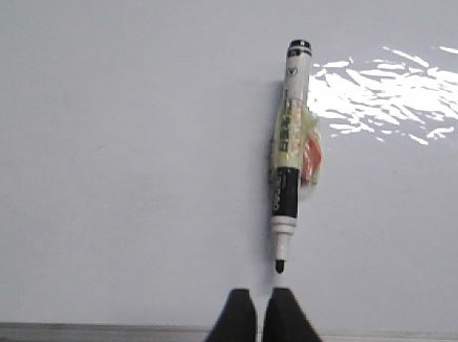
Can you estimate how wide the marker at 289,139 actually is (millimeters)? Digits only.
16
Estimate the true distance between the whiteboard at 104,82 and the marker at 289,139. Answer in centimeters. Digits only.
12.8
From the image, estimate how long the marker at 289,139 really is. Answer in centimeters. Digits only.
13.6
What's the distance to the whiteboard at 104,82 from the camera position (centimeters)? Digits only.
32.9
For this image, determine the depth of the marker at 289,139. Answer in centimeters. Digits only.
29.0
